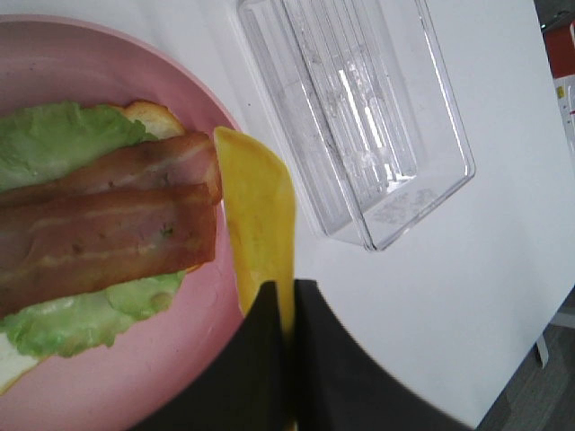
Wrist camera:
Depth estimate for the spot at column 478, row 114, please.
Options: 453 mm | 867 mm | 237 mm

453 mm

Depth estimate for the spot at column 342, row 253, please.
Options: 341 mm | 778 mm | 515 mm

341 mm

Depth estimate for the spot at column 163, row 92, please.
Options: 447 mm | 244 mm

244 mm

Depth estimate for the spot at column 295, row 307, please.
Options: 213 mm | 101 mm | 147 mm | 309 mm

101 mm

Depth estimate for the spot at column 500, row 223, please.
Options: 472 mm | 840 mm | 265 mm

472 mm

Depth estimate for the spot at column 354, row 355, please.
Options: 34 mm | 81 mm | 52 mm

81 mm

